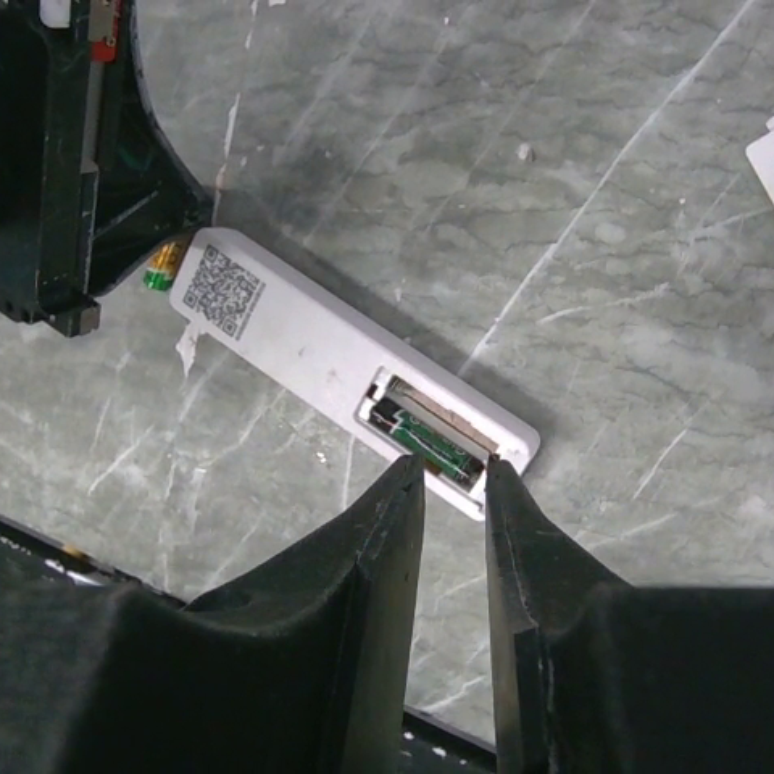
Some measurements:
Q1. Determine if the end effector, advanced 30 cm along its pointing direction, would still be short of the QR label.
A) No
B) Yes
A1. A)

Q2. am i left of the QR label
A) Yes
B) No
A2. B)

